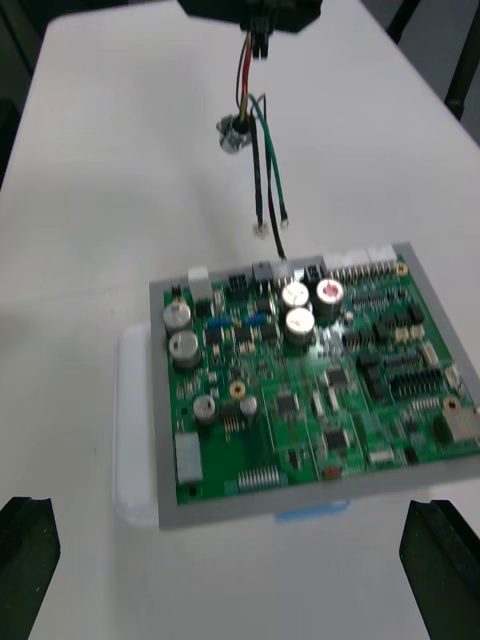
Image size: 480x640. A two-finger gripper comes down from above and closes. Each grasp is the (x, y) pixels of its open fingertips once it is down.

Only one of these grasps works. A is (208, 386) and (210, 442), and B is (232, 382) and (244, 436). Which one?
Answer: A

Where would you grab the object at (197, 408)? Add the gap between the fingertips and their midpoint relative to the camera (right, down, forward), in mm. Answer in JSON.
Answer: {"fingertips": [[189, 451], [234, 376]], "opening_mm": 50, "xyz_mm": [-12, 52, 224]}

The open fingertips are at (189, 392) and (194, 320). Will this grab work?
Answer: No

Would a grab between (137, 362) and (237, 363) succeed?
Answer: Yes

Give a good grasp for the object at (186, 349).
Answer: [[155, 367], [220, 355]]

